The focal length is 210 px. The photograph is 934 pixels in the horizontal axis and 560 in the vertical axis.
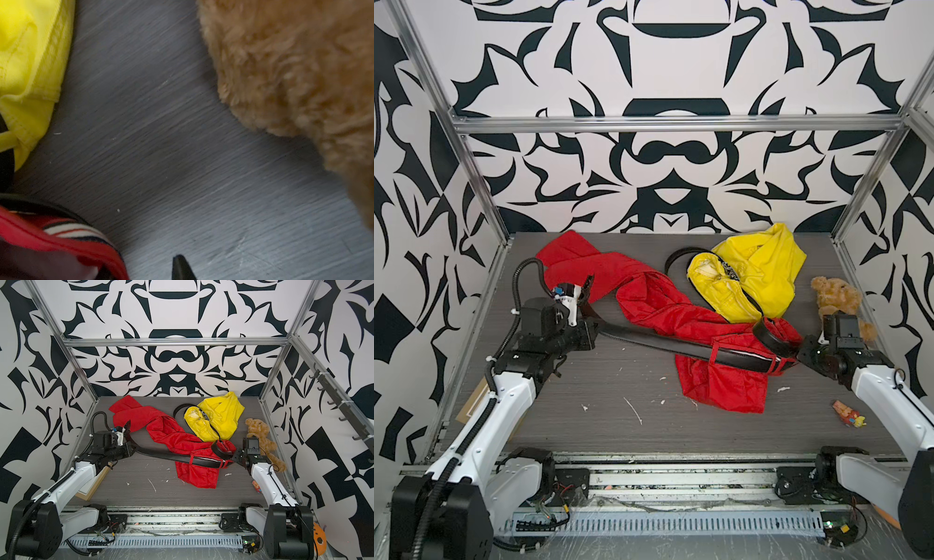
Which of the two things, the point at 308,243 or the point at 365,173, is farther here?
the point at 308,243

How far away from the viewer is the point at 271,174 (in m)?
0.152

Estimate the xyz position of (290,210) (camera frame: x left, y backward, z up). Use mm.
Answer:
(-65, -150, -43)

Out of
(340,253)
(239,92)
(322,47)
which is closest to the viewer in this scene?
(322,47)

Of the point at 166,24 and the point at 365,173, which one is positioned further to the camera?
the point at 166,24

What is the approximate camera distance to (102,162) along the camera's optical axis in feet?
0.526

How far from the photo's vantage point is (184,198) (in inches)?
6.09

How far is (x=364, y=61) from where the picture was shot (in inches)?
2.95

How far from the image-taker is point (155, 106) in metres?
0.160

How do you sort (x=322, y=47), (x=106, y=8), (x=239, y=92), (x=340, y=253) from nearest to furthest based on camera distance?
(x=322, y=47)
(x=239, y=92)
(x=340, y=253)
(x=106, y=8)

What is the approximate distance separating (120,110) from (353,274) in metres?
0.181

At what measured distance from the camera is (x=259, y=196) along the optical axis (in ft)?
0.498

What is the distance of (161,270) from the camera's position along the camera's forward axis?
0.501 ft

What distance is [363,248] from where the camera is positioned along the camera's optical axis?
14.6 cm

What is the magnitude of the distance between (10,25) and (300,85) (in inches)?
8.06

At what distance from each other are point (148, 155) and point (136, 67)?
6.5 cm

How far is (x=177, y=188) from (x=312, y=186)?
0.283ft

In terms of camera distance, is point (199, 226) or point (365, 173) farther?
point (199, 226)

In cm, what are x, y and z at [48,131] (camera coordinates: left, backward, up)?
(12.0, -16.5, 0.7)

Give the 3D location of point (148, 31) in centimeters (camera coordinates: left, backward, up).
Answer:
(3.1, -16.3, 7.8)

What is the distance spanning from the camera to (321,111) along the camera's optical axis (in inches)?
3.22

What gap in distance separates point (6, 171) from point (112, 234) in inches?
3.74

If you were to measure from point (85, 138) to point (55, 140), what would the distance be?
0.029 meters
